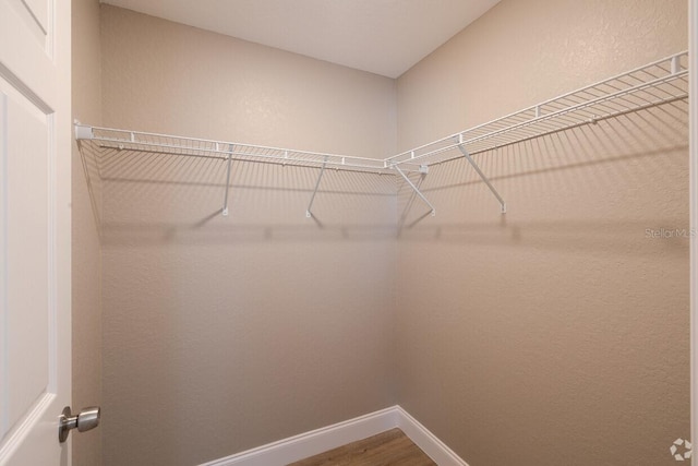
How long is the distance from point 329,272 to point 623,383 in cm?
140

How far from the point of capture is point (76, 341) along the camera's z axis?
1051 mm

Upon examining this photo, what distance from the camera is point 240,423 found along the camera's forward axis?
64.4 inches

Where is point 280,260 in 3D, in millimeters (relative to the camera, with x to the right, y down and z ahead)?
(-406, 163, 1740)

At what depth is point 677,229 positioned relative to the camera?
0.87 meters

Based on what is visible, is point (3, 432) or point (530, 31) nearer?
point (3, 432)

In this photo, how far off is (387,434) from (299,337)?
0.95m

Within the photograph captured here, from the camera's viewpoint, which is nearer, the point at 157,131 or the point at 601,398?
the point at 601,398

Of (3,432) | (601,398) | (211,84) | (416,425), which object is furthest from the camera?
(416,425)

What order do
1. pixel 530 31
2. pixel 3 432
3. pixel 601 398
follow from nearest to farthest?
pixel 3 432 < pixel 601 398 < pixel 530 31

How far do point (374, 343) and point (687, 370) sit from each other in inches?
58.5

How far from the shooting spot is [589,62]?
3.54ft

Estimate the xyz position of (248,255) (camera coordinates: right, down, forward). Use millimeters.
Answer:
(-573, 130, 1657)

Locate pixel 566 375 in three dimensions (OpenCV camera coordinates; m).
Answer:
(0.85, 0.56, 1.14)

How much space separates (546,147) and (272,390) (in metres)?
1.87

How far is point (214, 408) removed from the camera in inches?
62.2

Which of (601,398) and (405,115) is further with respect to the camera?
(405,115)

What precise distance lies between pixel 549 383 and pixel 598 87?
1159 mm

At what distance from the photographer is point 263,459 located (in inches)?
65.6

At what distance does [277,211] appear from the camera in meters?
1.73

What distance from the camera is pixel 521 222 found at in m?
1.29

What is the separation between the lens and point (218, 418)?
5.21 feet

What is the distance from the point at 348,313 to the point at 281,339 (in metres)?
0.45
